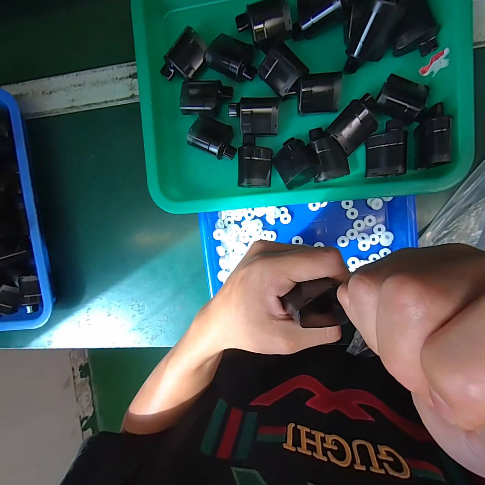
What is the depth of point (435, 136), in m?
0.23
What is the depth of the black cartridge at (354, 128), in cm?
25.4
